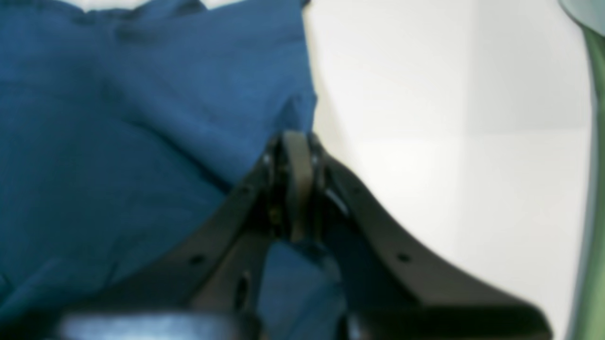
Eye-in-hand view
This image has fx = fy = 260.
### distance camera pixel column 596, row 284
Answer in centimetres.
18.0 centimetres.

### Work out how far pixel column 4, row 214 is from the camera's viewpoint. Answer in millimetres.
160 millimetres.

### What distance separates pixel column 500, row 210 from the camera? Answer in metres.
0.195 metres.

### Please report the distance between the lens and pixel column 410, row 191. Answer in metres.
0.195 metres.

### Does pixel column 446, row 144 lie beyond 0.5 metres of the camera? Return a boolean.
False

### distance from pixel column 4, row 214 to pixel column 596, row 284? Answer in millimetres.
403 millimetres.

